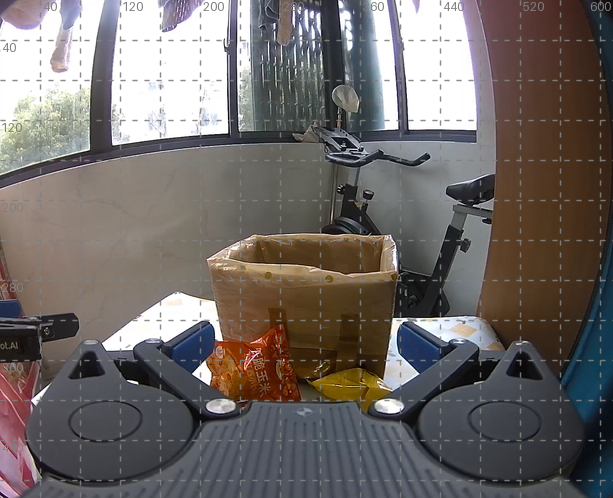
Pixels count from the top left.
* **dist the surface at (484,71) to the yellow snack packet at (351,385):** 140.8 centimeters
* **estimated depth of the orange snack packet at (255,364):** 39.1 centimeters
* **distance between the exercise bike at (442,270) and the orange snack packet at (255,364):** 96.6 centimeters
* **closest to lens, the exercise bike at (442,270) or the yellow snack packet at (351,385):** the yellow snack packet
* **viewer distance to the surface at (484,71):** 92.9 centimeters
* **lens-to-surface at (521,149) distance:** 48.9 centimeters
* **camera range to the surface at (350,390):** 36.6 centimeters
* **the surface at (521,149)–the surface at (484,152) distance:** 69.0 centimeters
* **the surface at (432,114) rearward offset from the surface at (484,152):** 31.5 centimeters
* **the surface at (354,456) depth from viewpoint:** 4.2 centimeters
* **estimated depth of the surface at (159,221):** 124.9 centimeters
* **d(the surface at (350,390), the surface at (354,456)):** 36.1 centimeters
